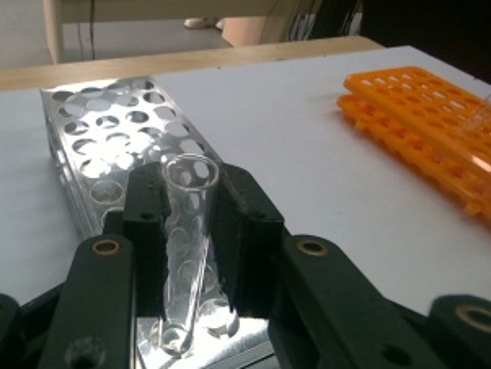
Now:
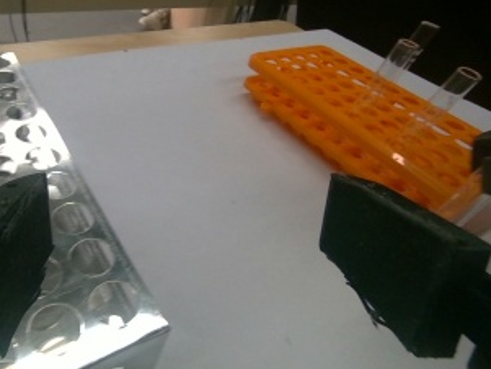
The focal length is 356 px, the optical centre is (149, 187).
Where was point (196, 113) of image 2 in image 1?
[293, 129]
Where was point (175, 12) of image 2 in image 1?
[230, 21]
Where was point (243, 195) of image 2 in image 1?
[348, 206]
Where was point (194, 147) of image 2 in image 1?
[297, 161]
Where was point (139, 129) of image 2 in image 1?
[244, 142]
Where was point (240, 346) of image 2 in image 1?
hidden
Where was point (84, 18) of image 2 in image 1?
[140, 26]
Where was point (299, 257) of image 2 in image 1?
[407, 266]
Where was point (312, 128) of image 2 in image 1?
[409, 147]
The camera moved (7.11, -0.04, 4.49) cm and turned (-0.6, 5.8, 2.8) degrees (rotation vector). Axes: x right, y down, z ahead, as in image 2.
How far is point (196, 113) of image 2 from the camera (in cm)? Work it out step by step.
Same point in image 1: (293, 129)
Lens distortion: small
Corrected for the turn = (293, 129) rotated by (0.6, -5.8, -2.8) degrees = (250, 121)
Shift in x = 250 - 196 = 54 px
Pixels from centre = 250 - 149 = 101 px
Depth = (focal length × move right - pixels from centre × move ahead) / shift = (356 × 7.11 - 101 × 4.49) / 54 = (2531.16 - 453.49) / 54 = 2077.67 / 54 = 38.5 cm
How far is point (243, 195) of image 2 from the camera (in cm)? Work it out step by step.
Same point in image 1: (348, 206)
Lens distortion: small
Corrected for the turn = (348, 206) rotated by (0.6, -5.8, -2.8) degrees = (304, 193)
Shift in x = 304 - 243 = 61 px
Pixels from centre = 304 - 149 = 155 px
Depth = (focal length × move right - pixels from centre × move ahead) / shift = (356 × 7.11 - 155 × 4.49) / 61 = (2531.16 - 695.95) / 61 = 1835.21 / 61 = 30.1 cm
